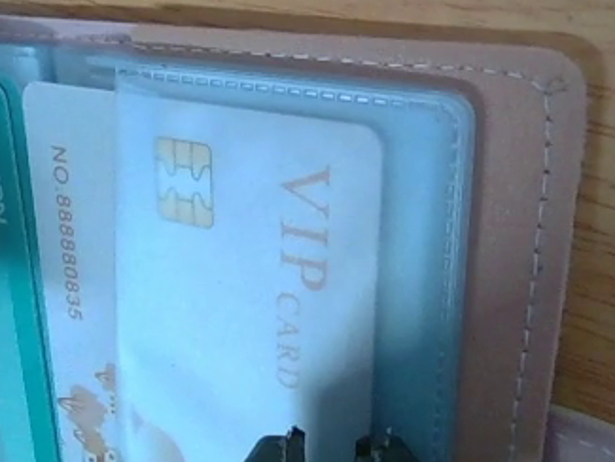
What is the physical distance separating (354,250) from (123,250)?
0.035 metres

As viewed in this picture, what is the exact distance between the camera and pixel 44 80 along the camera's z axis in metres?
0.104

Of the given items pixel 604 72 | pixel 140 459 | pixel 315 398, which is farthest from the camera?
pixel 140 459

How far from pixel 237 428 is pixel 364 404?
0.021 m

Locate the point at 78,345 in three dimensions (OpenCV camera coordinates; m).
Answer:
(-0.035, 0.018, 0.116)

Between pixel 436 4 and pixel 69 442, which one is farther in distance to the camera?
pixel 69 442

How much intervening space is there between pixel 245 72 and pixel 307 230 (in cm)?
2.0

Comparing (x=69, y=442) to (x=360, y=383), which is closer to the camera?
(x=360, y=383)

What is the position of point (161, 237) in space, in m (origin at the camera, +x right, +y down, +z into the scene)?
(-0.019, 0.001, 0.099)

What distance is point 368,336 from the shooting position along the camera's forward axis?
0.089 meters

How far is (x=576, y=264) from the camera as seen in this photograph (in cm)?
8.0

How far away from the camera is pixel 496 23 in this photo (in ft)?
0.252

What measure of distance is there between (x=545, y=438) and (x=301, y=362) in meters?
0.031

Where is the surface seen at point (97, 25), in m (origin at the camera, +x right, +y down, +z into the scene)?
(-0.030, -0.029, 0.105)

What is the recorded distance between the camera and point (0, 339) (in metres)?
0.126

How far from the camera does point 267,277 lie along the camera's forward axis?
0.304ft

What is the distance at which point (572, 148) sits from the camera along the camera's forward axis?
76 millimetres

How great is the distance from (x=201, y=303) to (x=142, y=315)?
11 mm

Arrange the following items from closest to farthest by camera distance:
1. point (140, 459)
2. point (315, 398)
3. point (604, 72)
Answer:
point (604, 72), point (315, 398), point (140, 459)

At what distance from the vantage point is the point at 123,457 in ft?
0.385

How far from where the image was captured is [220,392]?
0.102m

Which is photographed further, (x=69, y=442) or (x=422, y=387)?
(x=69, y=442)

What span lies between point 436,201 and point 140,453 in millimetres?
64
